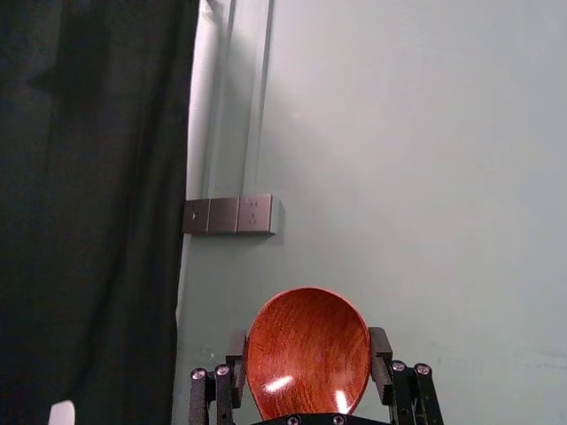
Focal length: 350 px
<question>Tell me how far into the scene point <423, 325> sits, measured from the camera. [centimetres] Round it.</question>
<answer>63 cm</answer>
<question>Tell me how far into the scene point <100, 145> sits, measured from the camera. [centimetres] Round it.</question>
<answer>80 cm</answer>
<question>Tell me how far into the scene point <180, 131> sits, measured from the camera. [centimetres] Round it.</question>
<answer>94 cm</answer>
<question>Tell me how far into the scene point <519, 400> sits, measured from the camera. [centimetres] Round it.</question>
<answer>55 cm</answer>
